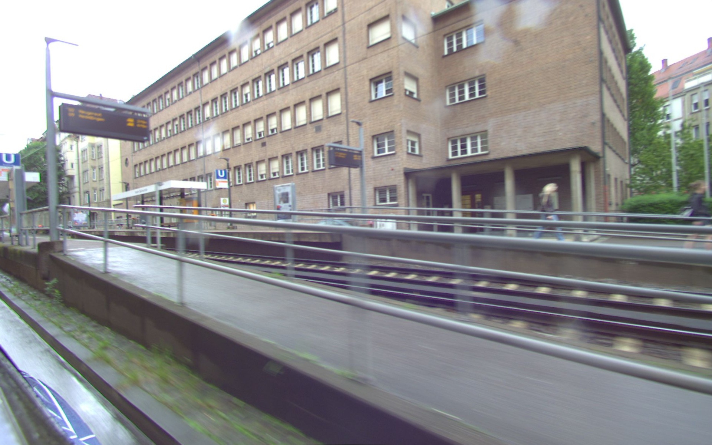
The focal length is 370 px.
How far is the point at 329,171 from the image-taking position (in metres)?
25.3

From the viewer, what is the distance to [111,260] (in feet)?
21.3

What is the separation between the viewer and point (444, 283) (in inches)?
359

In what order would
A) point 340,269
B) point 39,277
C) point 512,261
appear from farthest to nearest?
1. point 340,269
2. point 512,261
3. point 39,277

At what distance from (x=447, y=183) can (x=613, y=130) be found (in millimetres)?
10729

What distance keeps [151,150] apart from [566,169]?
43897mm

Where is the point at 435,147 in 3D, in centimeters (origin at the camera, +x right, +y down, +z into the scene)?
(560, -471, 2437)

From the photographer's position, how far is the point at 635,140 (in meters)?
34.7

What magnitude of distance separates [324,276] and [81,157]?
2733 inches

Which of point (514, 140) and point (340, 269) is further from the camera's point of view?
point (514, 140)

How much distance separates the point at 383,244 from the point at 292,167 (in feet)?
56.2

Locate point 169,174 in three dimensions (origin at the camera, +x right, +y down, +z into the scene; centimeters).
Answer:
(-2038, -508, 4171)

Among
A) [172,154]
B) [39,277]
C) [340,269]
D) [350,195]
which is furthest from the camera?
[172,154]

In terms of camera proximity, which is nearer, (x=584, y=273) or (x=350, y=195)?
(x=584, y=273)

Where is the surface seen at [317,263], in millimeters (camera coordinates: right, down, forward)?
(-1126, 1385, 12648)

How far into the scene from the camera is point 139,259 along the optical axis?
6.78 metres

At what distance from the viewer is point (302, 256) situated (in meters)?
15.2

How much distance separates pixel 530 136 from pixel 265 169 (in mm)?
19273

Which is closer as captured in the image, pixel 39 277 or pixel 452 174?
pixel 39 277

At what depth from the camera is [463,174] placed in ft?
72.1

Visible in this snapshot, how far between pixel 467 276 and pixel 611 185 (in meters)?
17.7

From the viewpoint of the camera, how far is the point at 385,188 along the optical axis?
22.4 metres

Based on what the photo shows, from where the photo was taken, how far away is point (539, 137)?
819 inches
